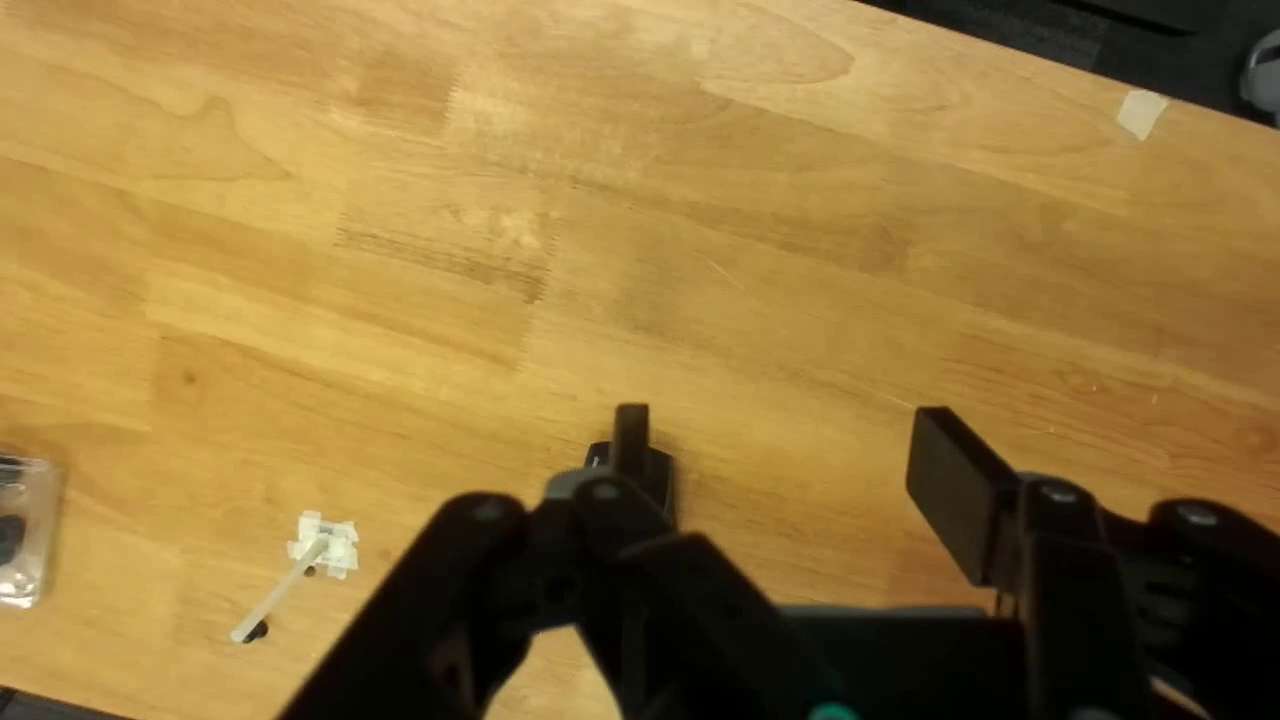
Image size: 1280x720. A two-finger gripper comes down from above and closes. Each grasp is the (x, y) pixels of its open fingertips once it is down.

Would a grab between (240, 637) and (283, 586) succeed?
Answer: No

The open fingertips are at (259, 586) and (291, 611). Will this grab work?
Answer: Yes

